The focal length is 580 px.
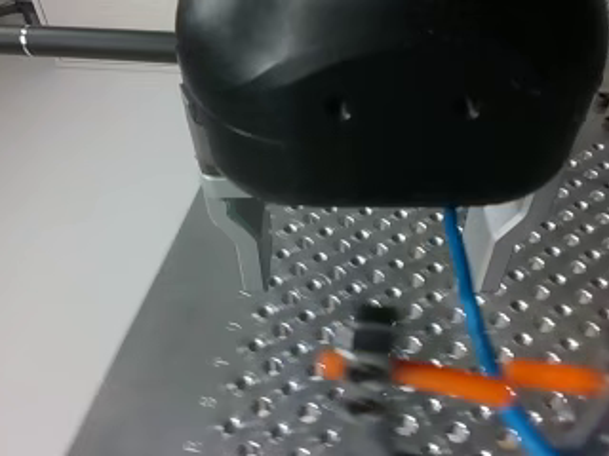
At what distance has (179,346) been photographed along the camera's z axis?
268 millimetres

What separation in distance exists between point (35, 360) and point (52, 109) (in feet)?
3.067

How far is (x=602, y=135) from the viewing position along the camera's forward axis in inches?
14.67

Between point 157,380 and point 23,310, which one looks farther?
point 23,310

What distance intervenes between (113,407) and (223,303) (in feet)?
0.223

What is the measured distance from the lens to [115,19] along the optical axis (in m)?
1.777

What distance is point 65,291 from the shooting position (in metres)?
1.273

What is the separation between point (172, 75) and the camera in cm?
187.0

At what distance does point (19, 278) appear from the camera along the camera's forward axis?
130.2 cm

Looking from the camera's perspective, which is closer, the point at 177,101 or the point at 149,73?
the point at 177,101

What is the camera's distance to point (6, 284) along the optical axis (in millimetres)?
1291

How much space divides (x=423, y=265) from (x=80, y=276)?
1.155 meters

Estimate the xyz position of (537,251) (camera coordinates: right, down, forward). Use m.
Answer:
(0.121, 0.012, 0.297)

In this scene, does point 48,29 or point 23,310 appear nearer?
point 48,29

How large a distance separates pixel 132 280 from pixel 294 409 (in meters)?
1.121

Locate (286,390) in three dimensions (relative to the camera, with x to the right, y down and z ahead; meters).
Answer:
(-0.008, 0.069, 0.243)

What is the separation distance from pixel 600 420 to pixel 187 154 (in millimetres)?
1448

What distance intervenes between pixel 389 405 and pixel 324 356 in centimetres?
3.5

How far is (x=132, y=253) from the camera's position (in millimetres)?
1348

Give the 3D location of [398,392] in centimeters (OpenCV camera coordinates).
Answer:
(4.0, 6.9, 23.9)

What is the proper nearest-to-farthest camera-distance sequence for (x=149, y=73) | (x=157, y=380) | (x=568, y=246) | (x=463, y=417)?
(x=463, y=417), (x=157, y=380), (x=568, y=246), (x=149, y=73)

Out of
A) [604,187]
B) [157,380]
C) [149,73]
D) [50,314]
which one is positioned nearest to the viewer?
[157,380]

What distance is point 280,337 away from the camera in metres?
0.266
